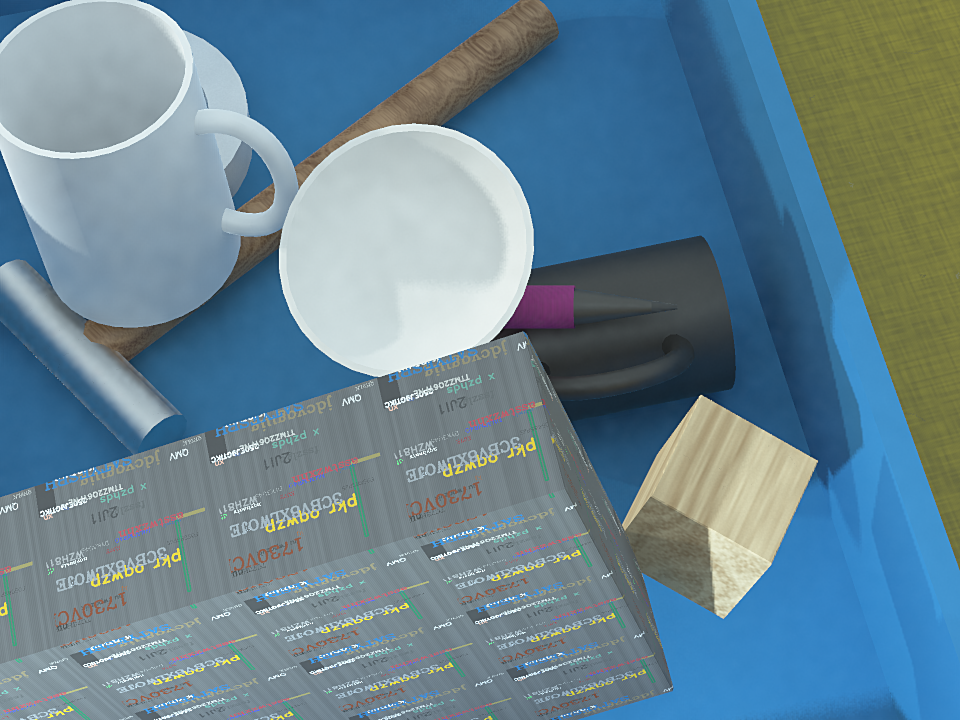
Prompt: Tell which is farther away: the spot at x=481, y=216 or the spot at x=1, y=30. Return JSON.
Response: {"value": "spot at x=1, y=30"}

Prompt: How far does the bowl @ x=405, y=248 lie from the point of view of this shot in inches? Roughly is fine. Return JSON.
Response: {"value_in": 42}

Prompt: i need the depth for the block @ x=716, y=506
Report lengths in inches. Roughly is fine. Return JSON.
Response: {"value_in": 38}

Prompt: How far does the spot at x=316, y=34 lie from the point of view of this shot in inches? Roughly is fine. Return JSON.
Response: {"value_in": 49}

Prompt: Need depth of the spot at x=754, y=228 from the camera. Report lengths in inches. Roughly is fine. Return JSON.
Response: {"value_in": 45}

